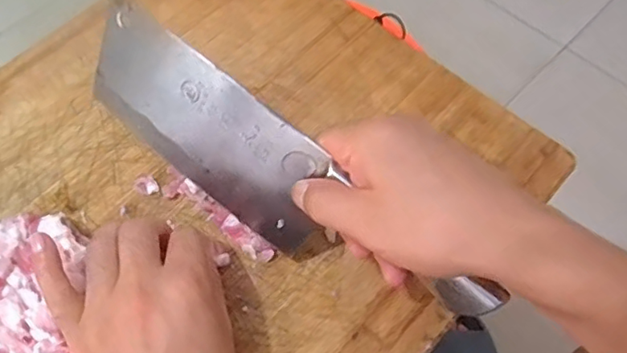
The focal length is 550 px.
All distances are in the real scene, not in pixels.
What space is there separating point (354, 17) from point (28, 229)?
1.019ft

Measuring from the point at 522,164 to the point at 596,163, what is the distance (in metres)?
0.717

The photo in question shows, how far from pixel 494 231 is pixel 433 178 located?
1.42 inches

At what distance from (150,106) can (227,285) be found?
5.09 inches

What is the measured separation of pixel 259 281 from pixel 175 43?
16.3cm

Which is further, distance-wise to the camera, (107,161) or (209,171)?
(107,161)

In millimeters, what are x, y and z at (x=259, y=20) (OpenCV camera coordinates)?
(-48, -137, 478)

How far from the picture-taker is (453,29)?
44.71 inches

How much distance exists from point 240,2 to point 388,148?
27.2cm

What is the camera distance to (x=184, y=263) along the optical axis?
0.299 m

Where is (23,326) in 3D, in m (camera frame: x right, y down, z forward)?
(-0.167, 0.086, 0.308)

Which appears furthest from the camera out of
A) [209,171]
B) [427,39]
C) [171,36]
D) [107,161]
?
[427,39]

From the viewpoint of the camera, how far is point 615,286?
254 mm

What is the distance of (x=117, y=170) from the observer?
40.3cm

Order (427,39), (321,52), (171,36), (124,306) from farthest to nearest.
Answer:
(427,39), (321,52), (171,36), (124,306)

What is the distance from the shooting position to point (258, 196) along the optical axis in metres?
0.354

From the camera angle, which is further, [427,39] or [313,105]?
[427,39]

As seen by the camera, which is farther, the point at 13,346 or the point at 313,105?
the point at 313,105

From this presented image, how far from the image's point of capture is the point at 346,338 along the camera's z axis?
357mm

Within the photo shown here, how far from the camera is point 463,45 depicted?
1.137 m

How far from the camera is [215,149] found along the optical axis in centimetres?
35.1

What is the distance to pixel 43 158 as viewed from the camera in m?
0.404

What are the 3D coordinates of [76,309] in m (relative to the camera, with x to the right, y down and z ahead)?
(-0.129, 0.072, 0.293)
